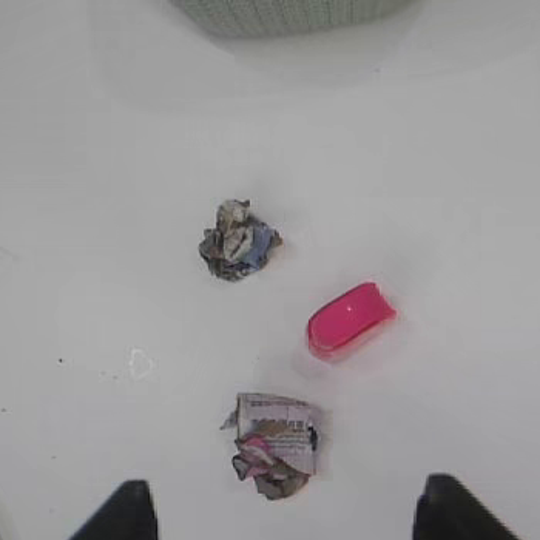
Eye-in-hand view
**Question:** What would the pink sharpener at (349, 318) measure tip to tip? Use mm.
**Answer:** 39 millimeters, roughly.

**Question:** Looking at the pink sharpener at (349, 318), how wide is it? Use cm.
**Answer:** Approximately 2.0 centimeters.

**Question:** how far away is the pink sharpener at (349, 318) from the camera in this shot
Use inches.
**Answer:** 12.3 inches.

